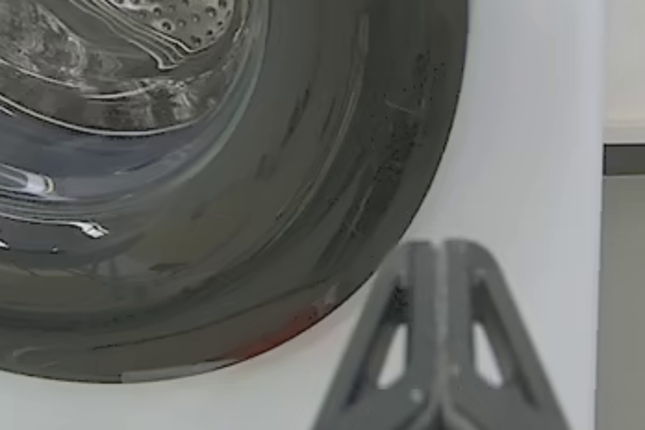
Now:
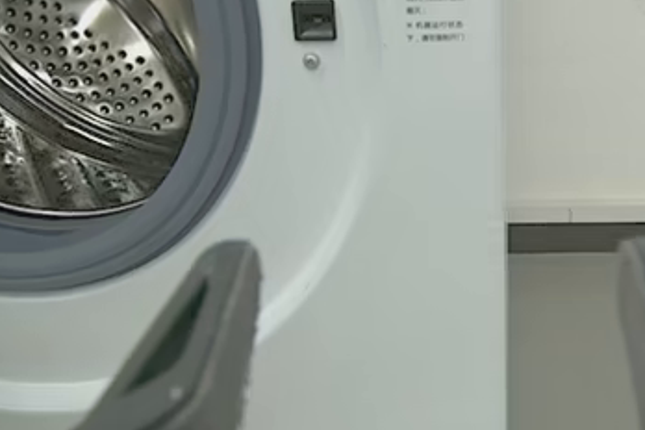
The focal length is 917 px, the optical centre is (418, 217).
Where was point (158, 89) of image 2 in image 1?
[221, 7]
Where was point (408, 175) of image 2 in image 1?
[498, 95]
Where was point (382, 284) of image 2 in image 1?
[468, 213]
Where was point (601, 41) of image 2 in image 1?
out of view
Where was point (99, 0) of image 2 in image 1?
out of view
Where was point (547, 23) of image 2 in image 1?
out of view
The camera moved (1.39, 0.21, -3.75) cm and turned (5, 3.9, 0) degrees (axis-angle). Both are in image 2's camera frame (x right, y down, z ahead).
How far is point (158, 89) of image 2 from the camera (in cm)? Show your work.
Same point in image 1: (221, 7)
Lens distortion: small
Corrected for the turn = (221, 7) rotated by (-5, -3.9, 0) degrees = (158, 87)
Disparity in y = 87 - 89 = -2 px, too small to triangulate
Depth by eye: about 90.1 cm
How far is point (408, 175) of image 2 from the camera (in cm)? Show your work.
Same point in image 1: (498, 95)
Lens distortion: small
Corrected for the turn = (498, 95) rotated by (-5, -3.9, 0) degrees = (435, 176)
Disparity in x = 435 - 408 = 27 px
Pixels from centre = 435 - 418 = 17 px
Depth = (focal length * move right - pixels from centre * move ahead) / disparity = (917 * 1.39 - 17 * (-3.75)) / 27 = (1274.63 - (-63.75)) / 27 = 1338.38 / 27 = 49.6 cm
